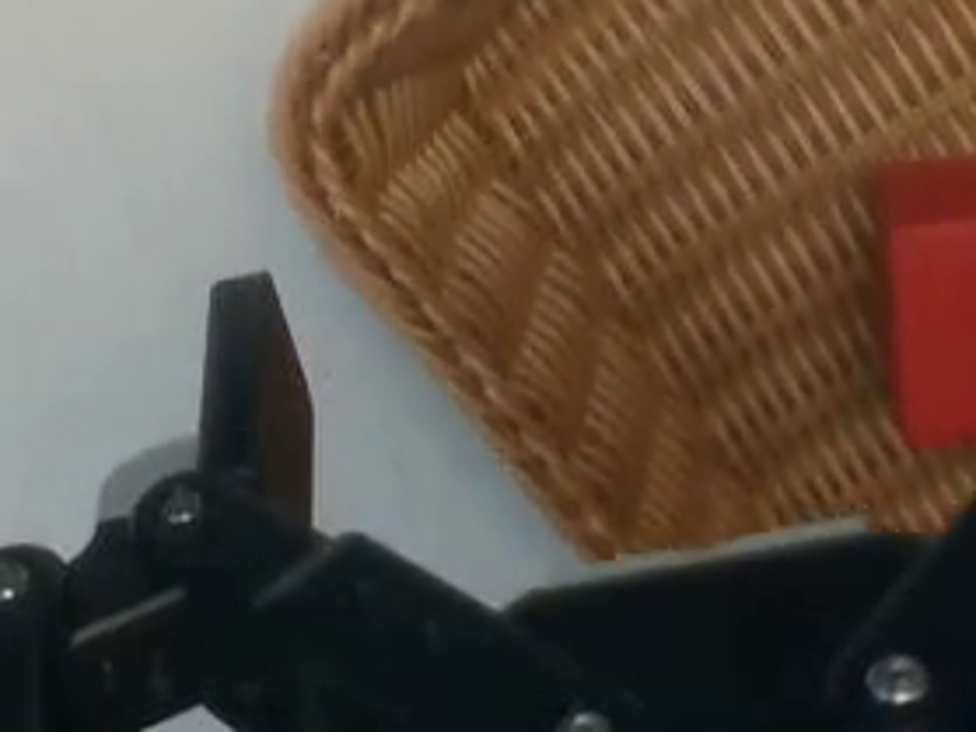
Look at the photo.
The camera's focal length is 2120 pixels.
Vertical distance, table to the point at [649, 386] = 2 cm
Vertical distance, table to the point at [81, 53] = 0 cm
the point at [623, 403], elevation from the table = 3 cm
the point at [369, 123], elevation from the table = 5 cm
